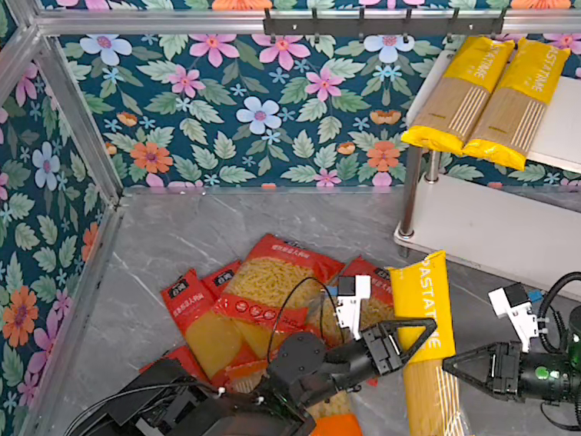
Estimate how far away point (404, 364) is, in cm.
73.2
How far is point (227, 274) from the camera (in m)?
1.060
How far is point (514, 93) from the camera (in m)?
0.843
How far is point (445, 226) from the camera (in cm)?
107.7
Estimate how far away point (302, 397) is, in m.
0.694
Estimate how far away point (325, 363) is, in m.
0.665
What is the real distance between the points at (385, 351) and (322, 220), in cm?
51.5
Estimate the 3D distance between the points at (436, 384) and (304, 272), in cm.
38.8
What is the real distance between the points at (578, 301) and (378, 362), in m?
0.457
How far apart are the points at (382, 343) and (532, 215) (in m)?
0.536
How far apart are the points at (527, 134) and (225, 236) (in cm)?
64.4
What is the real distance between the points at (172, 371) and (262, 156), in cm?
74.5
